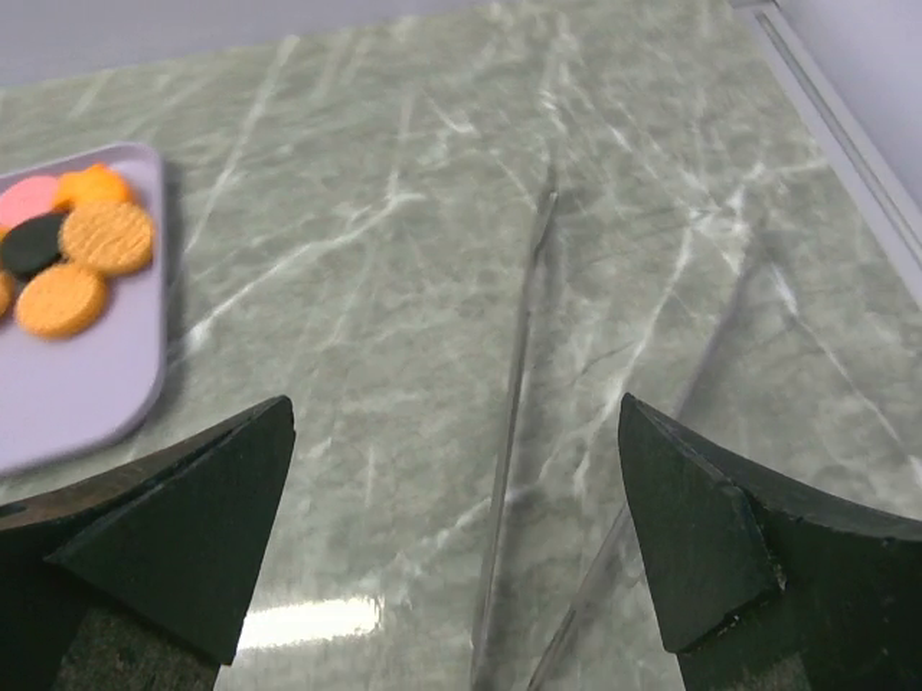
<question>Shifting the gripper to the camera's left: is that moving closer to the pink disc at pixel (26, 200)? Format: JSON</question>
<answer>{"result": "yes"}</answer>
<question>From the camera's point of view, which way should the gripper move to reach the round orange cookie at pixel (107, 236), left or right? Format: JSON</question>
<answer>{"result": "left"}</answer>
